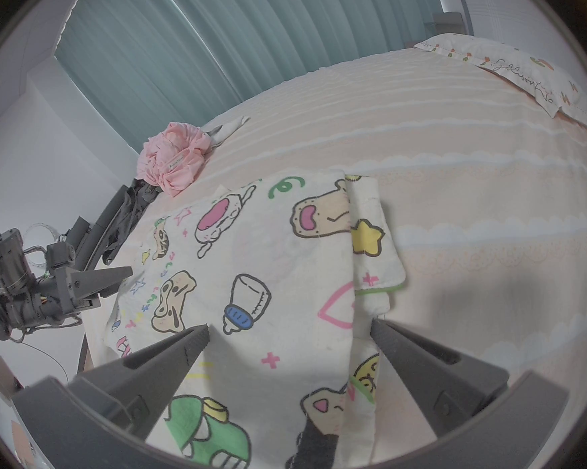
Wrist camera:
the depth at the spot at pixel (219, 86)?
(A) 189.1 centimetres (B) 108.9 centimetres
(B)
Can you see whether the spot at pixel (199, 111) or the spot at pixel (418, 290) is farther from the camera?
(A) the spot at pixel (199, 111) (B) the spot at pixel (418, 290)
(A)
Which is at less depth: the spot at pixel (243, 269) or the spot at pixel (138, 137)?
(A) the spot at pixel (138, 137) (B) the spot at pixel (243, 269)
(B)
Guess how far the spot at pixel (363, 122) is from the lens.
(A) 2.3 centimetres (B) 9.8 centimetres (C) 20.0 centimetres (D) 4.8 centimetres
(C)
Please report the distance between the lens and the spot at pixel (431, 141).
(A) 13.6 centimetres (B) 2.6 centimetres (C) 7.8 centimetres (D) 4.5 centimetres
(A)
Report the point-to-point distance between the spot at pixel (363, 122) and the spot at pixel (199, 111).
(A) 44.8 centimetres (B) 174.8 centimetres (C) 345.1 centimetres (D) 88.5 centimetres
(B)
